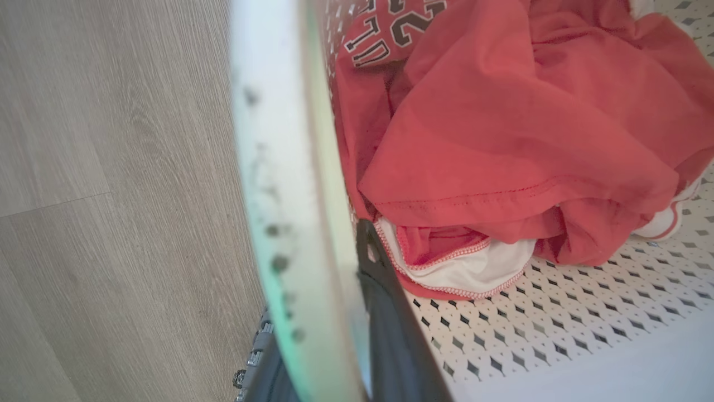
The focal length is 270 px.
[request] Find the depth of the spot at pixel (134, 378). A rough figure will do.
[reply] ~43 centimetres
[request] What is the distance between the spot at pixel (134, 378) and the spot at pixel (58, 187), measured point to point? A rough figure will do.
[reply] ~32 centimetres
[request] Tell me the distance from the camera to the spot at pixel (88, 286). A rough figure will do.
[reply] ~39 centimetres
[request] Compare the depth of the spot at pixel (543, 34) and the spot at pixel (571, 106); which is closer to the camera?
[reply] The spot at pixel (571, 106)
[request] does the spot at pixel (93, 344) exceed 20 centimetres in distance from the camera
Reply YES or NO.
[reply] YES
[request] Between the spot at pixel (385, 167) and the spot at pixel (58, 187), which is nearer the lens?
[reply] The spot at pixel (385, 167)
